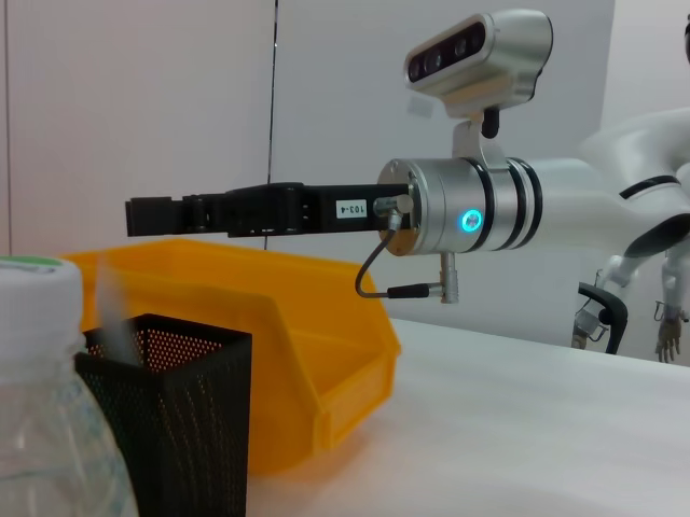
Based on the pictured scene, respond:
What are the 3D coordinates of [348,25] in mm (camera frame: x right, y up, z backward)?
(14, 286, -799)

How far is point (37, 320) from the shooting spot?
14.0 cm

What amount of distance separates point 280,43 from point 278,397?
1.862 feet

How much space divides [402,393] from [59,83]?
38.5cm

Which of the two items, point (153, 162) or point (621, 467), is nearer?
point (621, 467)

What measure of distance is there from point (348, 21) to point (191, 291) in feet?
1.689

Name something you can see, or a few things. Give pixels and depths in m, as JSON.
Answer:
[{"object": "holder", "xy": [174, 409], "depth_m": 0.289}]

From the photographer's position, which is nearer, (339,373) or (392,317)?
(339,373)

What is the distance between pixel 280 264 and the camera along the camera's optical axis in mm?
519

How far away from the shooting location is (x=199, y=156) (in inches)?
28.24

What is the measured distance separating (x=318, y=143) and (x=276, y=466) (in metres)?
0.511

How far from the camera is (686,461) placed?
47.8cm

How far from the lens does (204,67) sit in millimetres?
704

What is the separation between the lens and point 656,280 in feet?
7.737

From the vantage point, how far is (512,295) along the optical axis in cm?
78.5

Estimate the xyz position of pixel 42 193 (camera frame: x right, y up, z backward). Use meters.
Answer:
(-0.237, 0.055, -0.533)

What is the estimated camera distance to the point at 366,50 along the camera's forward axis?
2.614 ft

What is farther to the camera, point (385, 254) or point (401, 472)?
point (385, 254)
